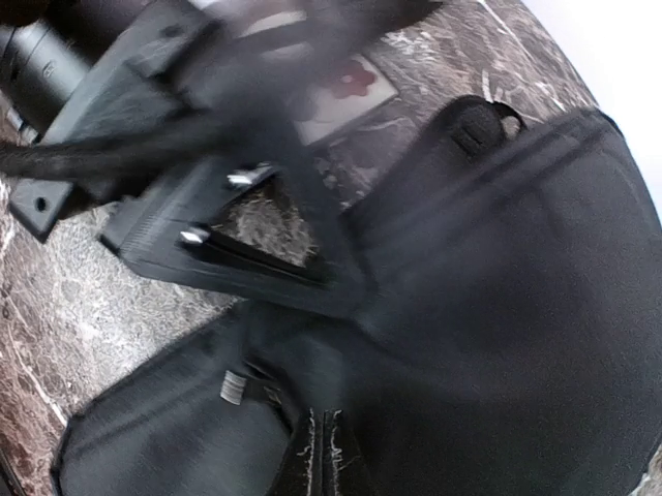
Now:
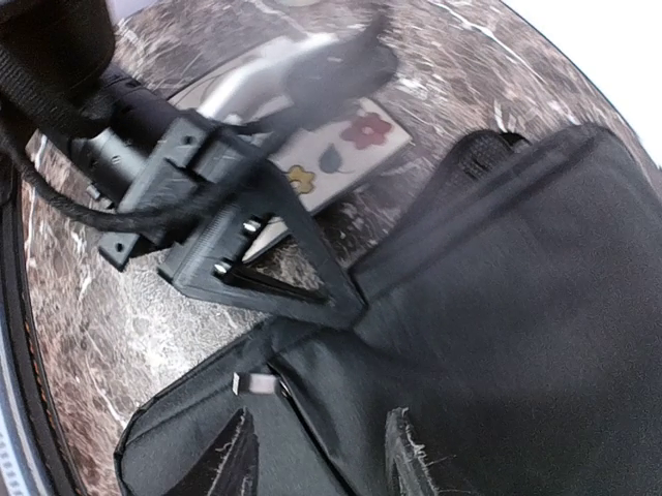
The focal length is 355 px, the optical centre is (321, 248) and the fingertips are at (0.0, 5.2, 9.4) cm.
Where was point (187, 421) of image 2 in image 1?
[140, 434]
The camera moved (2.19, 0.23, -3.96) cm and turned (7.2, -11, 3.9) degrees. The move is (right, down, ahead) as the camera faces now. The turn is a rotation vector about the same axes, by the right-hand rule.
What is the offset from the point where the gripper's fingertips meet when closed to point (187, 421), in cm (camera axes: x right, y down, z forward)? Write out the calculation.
In image 1: (140, 434)
Lens distortion: too large to triangulate
Estimated depth ≈ 14.6 cm
Right of the camera ≈ -6.3 cm
Down from the camera ≈ 8.2 cm
From the fingertips = (right, down, depth) - fingertips = (-6.3, 8.2, 14.6) - (0.0, 5.2, 9.4) = (-6.3, 3.0, 5.2) cm
Would the fingertips close on that exact spot? no
